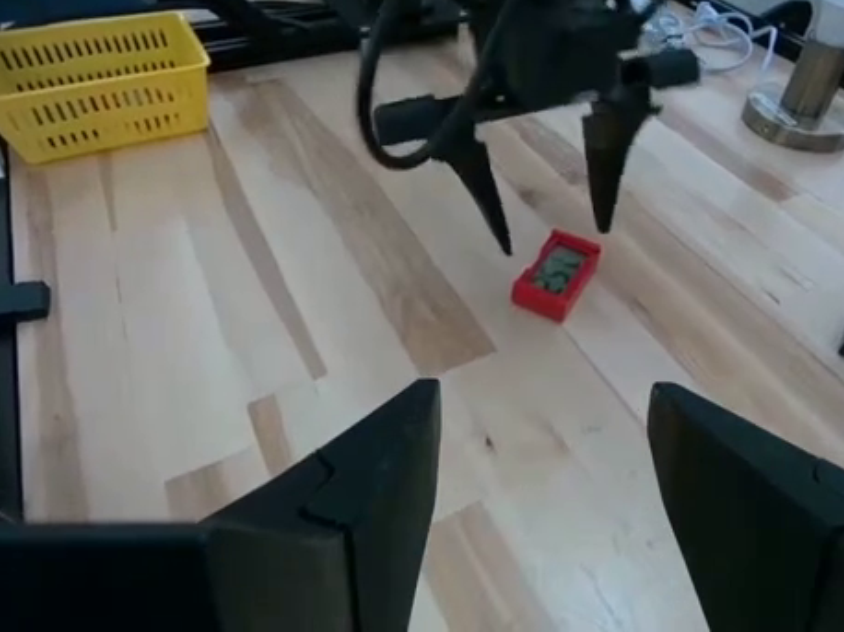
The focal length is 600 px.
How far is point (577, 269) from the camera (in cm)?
36.8
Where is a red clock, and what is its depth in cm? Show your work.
Position in the image: (550, 284)
Edges: (537, 261), (582, 290)
Size in pixels = sqrt((582 - 537)**2 + (290 - 261)**2) = 54 px
Actual size ~ 3.3 cm
Distance from the camera = focal length * actual size / size in pixels = 600 * 3.3 / 54 = 36.7 cm
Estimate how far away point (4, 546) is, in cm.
3.5
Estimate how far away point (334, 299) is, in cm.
35.5
